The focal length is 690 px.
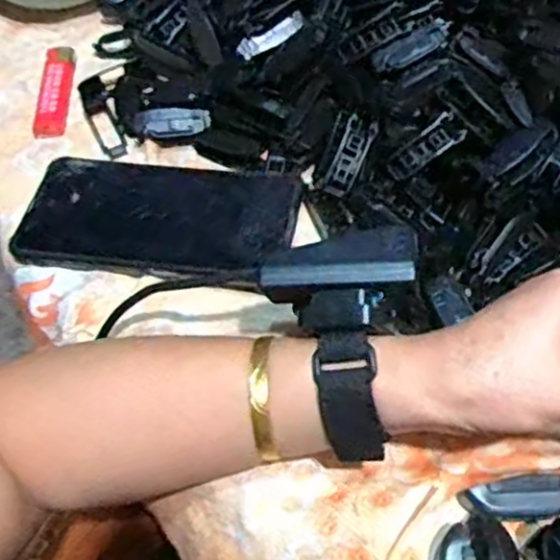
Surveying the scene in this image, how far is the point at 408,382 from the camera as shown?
279 millimetres

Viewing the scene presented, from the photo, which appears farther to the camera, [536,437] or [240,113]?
[240,113]

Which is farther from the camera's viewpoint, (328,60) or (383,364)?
(328,60)

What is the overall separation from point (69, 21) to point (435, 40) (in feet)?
0.946

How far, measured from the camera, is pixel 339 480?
34.2cm

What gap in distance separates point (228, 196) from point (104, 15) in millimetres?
211

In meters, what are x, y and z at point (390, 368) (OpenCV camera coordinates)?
(0.046, 0.036, 0.285)

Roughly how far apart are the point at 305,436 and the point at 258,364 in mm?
38

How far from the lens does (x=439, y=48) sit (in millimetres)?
407

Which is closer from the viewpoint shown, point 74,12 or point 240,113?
point 240,113

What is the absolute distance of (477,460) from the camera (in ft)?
1.081

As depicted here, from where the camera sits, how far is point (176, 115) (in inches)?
17.29

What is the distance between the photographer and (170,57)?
461 millimetres

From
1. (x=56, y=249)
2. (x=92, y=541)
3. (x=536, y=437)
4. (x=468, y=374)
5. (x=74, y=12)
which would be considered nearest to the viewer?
(x=468, y=374)

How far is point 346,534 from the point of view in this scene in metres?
0.322

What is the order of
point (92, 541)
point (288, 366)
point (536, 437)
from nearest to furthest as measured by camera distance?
point (288, 366) < point (536, 437) < point (92, 541)

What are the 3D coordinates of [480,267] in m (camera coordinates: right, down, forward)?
(0.109, -0.007, 0.369)

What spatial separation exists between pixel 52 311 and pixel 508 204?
265 mm

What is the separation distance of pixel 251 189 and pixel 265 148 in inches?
1.49

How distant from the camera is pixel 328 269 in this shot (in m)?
0.297

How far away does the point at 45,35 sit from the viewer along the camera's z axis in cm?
52.4

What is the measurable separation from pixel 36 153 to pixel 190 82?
113 mm

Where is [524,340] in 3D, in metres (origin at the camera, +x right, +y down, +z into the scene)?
(0.097, 0.024, 0.270)
